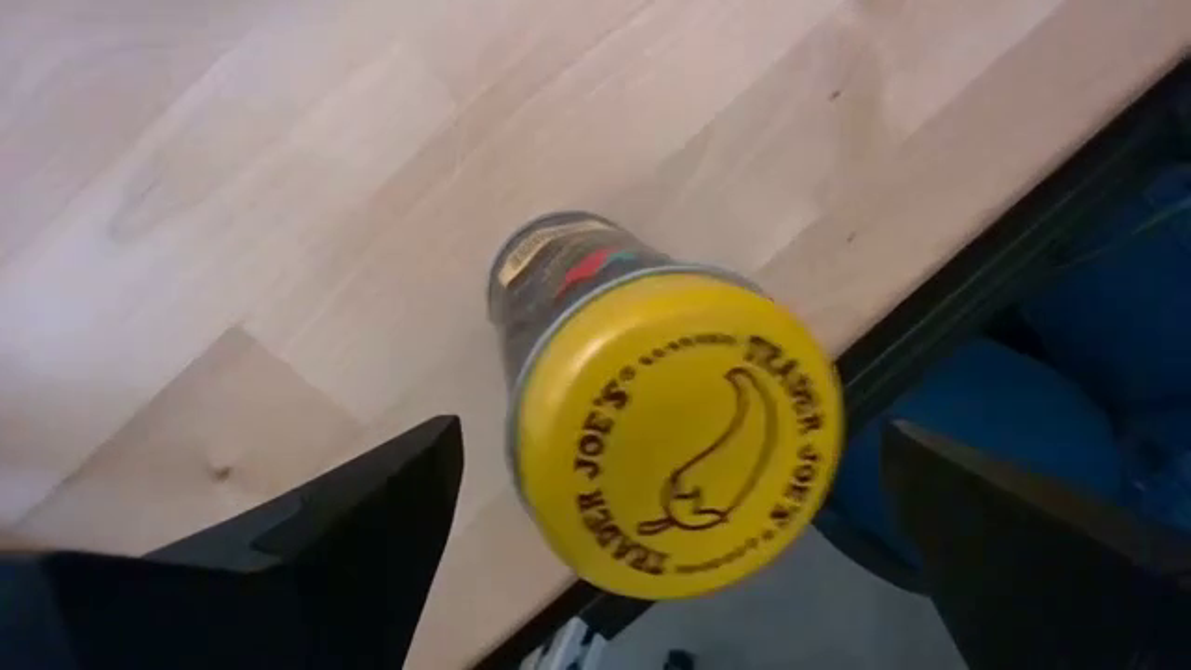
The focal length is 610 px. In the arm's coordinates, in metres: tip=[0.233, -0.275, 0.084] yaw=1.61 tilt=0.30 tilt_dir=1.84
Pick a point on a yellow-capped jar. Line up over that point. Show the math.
Yellow-capped jar: at (676, 415)
Going straight down, the gripper lands at: (657, 447)
Error right in the picture ≈ -0.007 m (measured in the arm's xy plane; from this camera angle, the point appears right of the landing spot)
Error up in the picture ≈ 0.016 m
Picture right, in the arm's axes = (cos(yaw), sin(yaw)) = (cos(1.61), sin(1.61)) = (-0.039, 0.999)
Picture up, in the arm's axes = (-sin(yaw), cos(yaw)) = (-0.999, -0.039)
Move = error right × picture right + error up × picture up = -0.007 × (-0.039, 0.999) + 0.016 × (-0.999, -0.039) = (-0.016, -0.008) m
Target = tip + move = (0.233, -0.275) + (-0.016, -0.008) = (0.217, -0.283) m
Distance to move = √((-0.016)² + (-0.008)²) = 0.018 m
Lined up before moving (within 0.02 m)? 0.018 < 0.02, so yes
